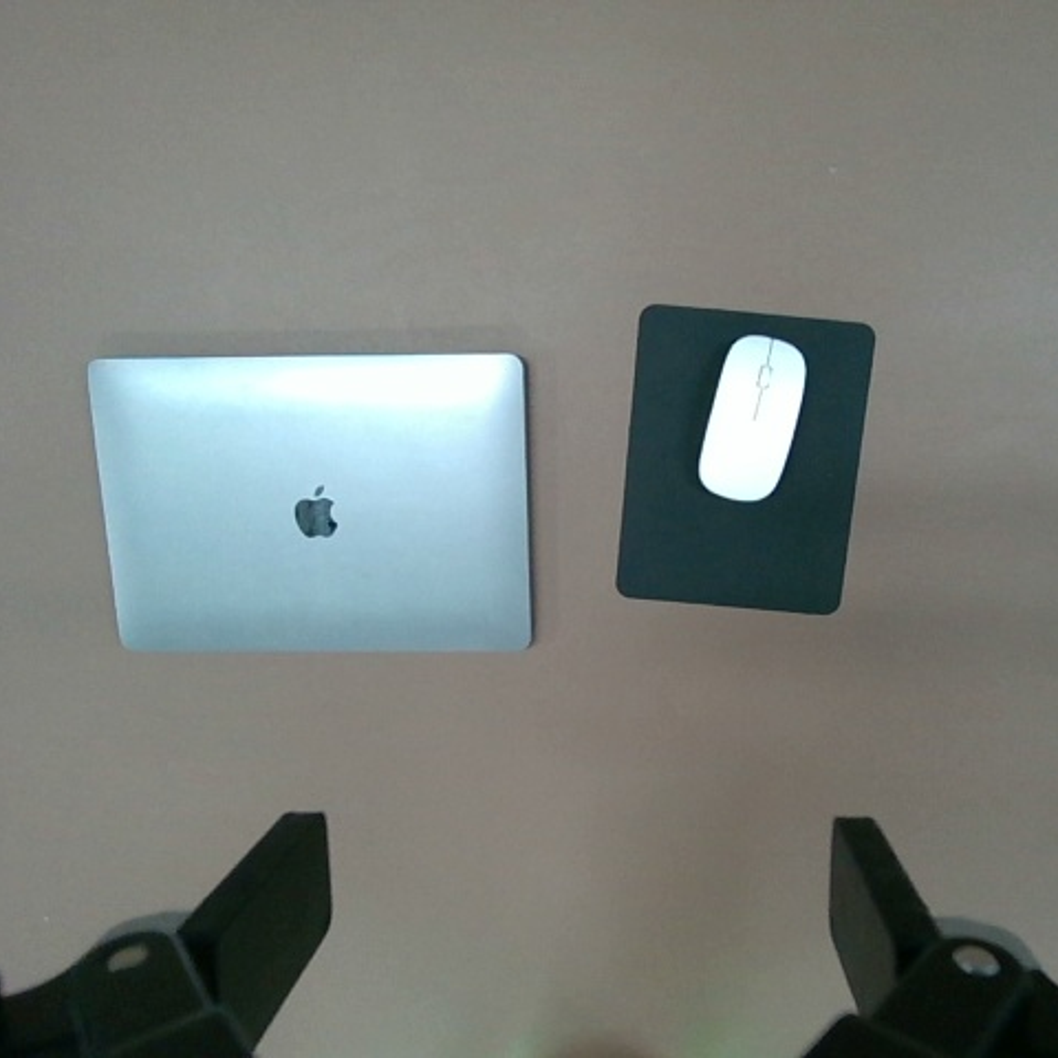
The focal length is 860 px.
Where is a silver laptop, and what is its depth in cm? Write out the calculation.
Position in the image: (300, 501)
Endpoints: (104, 507), (527, 500)
Size in the image = sqrt((527 - 104)^2 + (507 - 500)^2) = 423 px
Real size: about 30.5 cm
Depth = focal length * real size / size in the image = 860 * 30.5 / 423 = 62.0 cm
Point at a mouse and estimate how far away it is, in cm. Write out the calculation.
Position in the image: (754, 408)
Endpoints: (733, 498), (773, 337)
Size in the image = sqrt((773 - 733)^2 + (498 - 337)^2) = 166 px
Real size: about 11.2 cm
Depth = focal length * real size / size in the image = 860 * 11.2 / 166 = 58.0 cm
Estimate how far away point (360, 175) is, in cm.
57.6
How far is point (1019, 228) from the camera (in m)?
0.580
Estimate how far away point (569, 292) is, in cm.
58.9
